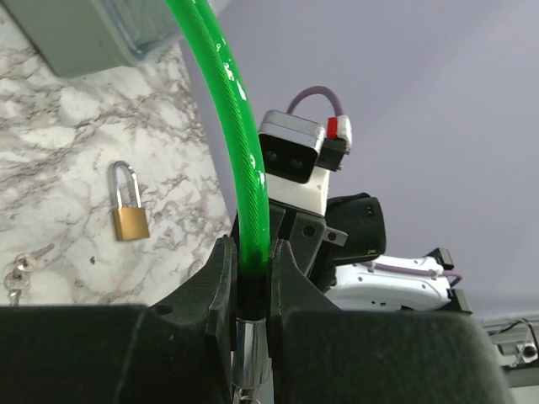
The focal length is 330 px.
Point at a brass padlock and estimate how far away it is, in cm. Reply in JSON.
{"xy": [130, 218], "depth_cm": 45.3}
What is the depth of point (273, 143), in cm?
21.1
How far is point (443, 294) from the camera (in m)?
0.411
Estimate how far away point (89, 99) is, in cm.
44.7
